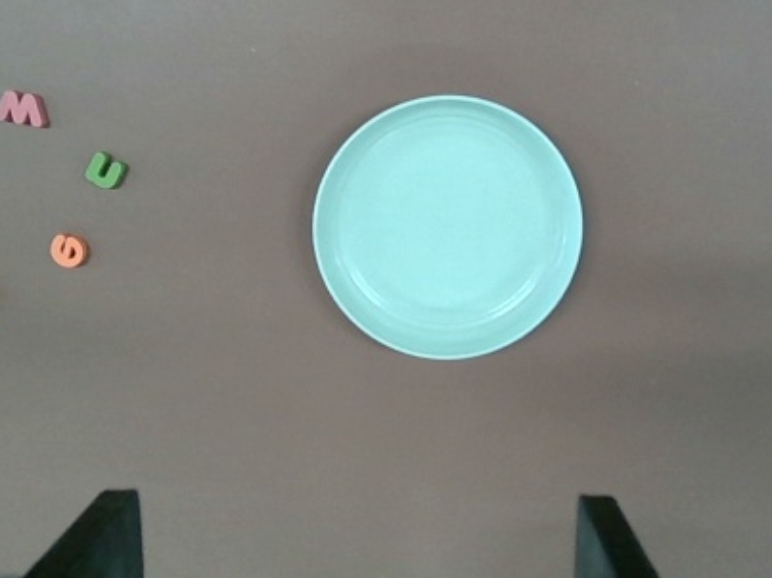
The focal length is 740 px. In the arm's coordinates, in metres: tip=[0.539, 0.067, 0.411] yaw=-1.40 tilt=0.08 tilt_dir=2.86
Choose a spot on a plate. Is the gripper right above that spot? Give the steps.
Plate: pixel (445, 219)
Going straight down, the gripper lands at: (414, 220)
Error right in the image ≈ 0.025 m
Error up in the image ≈ 0.001 m
Image right, in the arm's axes = (cos(yaw), sin(yaw)) = (cos(-1.40), sin(-1.40)) = (0.170, -0.985)
Image up, in the arm's axes = (-sin(yaw), cos(yaw)) = (0.985, 0.170)
Move = error right * image right + error up * image up = 0.025 * (0.170, -0.985) + 0.001 * (0.985, 0.170) = (0.005, -0.024) m
Target = tip + move = (0.539, 0.067) + (0.005, -0.024) = (0.544, 0.043) m
Distance to move = sqrt(0.005^2 + (-0.024)^2) = 0.025 m
Lined up (within 0.02 m)? 0.025 >= 0.02, so no
